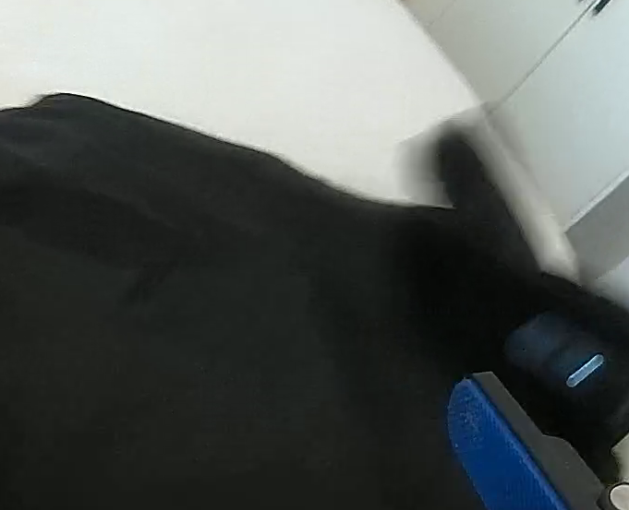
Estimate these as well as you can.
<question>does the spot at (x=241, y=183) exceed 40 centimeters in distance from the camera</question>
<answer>no</answer>
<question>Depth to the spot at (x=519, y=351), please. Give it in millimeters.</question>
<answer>About 244 millimeters from the camera.</answer>
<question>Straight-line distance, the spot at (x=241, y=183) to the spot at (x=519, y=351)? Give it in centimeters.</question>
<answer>The distance is about 15.4 centimeters.</answer>
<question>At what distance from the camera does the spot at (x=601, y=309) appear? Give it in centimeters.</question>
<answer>Its depth is about 21.9 centimeters.</answer>
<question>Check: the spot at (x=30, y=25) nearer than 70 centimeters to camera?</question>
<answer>yes</answer>
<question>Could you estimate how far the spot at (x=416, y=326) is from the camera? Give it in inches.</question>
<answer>Roughly 11.7 inches from the viewpoint.</answer>
